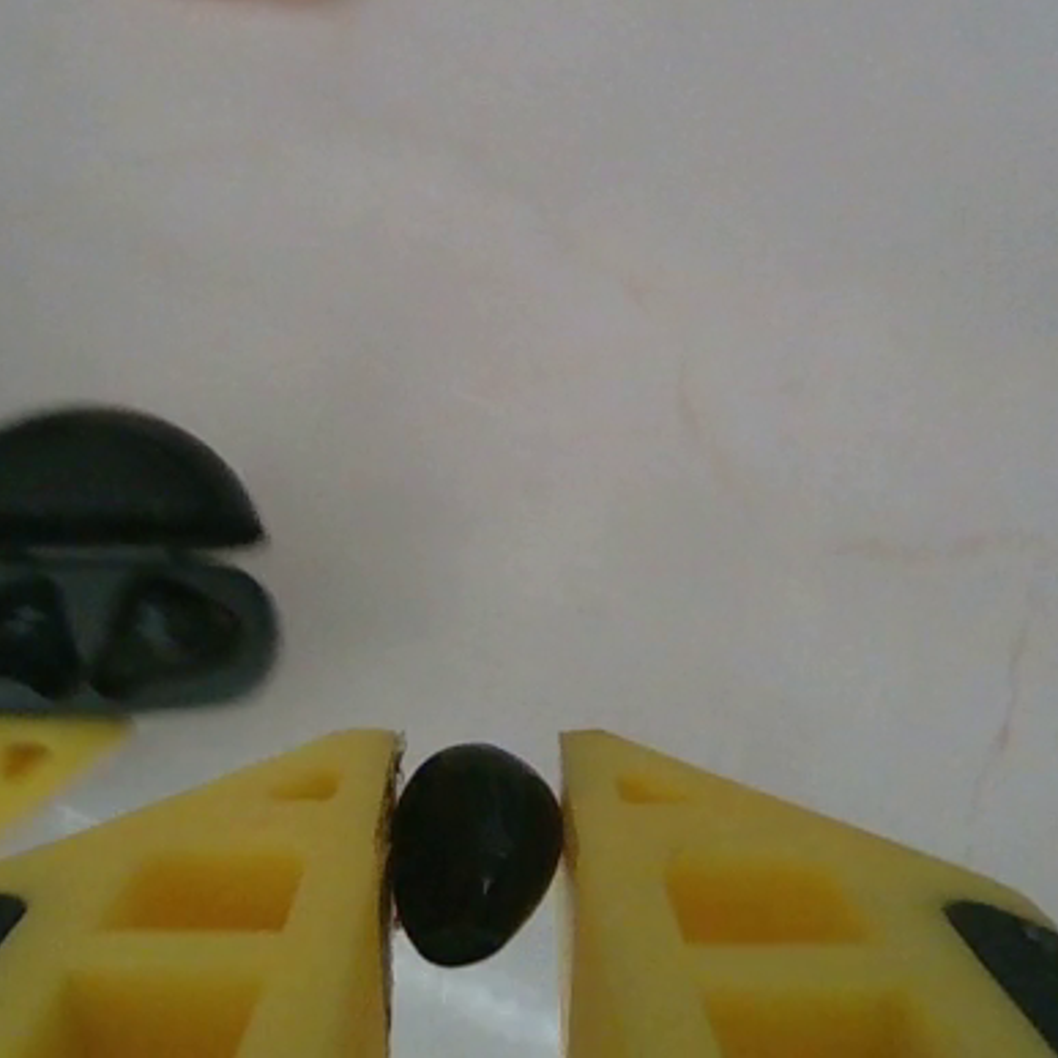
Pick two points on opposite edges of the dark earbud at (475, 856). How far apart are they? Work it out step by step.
Physical span ~ 1.6 cm
Edge pixels: (475, 744), (475, 960)
Span in the image = 960 - 744 = 216 px
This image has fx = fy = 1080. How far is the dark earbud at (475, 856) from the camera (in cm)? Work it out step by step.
Distance from the camera = focal length * physical span / span in the image = 1080 * 1.6 / 216 = 8.0 cm
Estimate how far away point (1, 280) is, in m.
0.242
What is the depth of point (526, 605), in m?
0.212
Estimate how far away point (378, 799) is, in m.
0.077
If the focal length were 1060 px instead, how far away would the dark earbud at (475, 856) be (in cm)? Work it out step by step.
Distance from the camera = focal length * physical span / span in the image = 1060 * 1.6 / 216 = 7.9 cm
